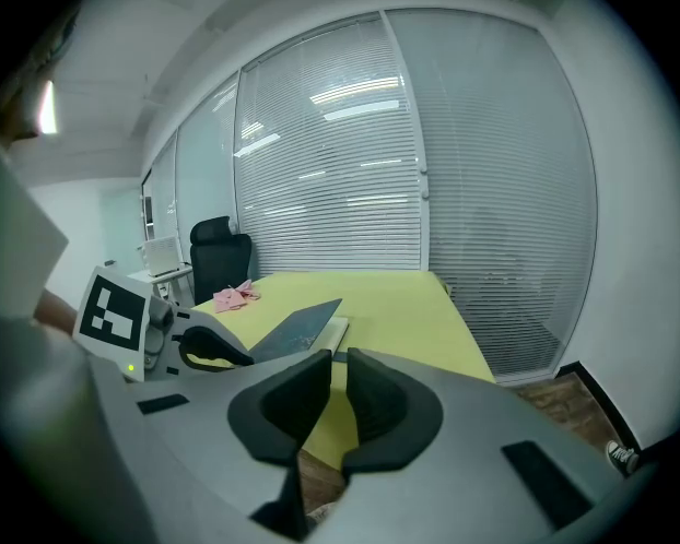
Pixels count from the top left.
- Tell me which of the point at 386,231 and the point at 391,307 sits nearer to the lens.
- The point at 391,307
- Give the depth of the point at 326,265 relative to the camera.
- 81 centimetres
- Tell me the distance from the camera to the point at 457,168.
- 52 centimetres
- Out of the point at 389,208 and the point at 374,315, which one is the farther away?
- The point at 389,208
- Next, the distance between the point at 386,231 and the point at 459,130.
- 56 centimetres
